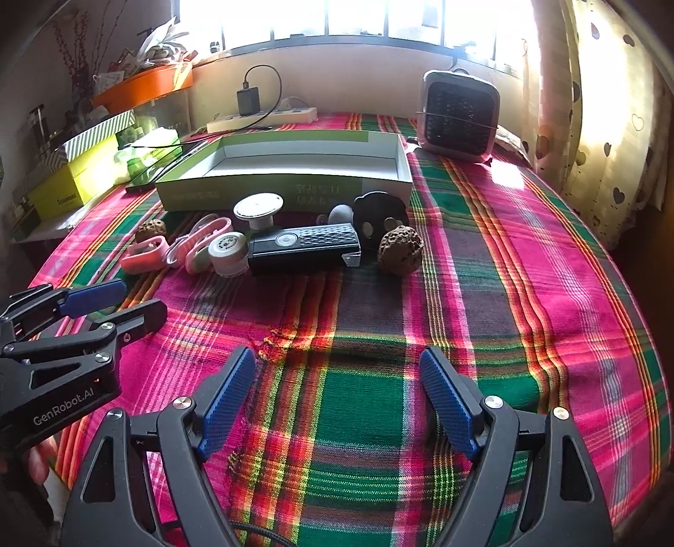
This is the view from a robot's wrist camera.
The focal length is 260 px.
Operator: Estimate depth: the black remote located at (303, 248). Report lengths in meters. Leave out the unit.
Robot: 0.146
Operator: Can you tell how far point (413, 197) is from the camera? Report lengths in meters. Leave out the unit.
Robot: 0.233
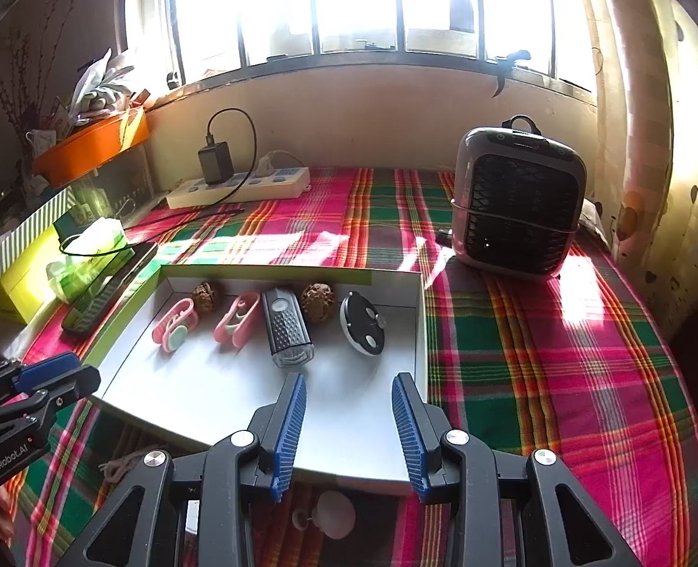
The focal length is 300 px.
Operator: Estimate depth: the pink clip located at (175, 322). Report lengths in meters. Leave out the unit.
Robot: 0.211
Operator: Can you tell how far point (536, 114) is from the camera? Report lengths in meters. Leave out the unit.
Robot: 0.389
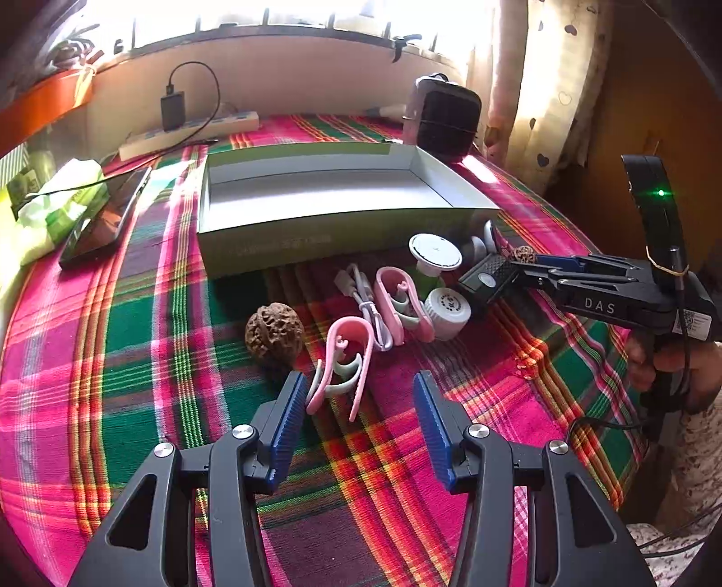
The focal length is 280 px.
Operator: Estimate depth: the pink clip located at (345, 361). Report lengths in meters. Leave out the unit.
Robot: 0.134
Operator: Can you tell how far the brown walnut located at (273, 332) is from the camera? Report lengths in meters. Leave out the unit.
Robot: 0.122
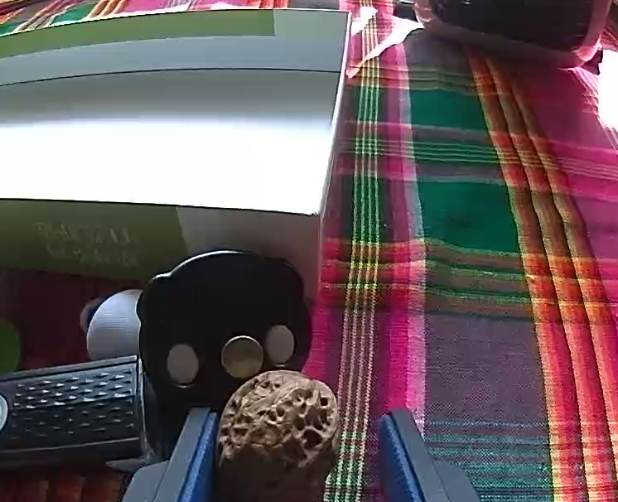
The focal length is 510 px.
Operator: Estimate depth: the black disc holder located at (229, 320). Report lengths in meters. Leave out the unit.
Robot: 0.125
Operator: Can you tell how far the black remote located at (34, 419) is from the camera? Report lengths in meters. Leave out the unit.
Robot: 0.104
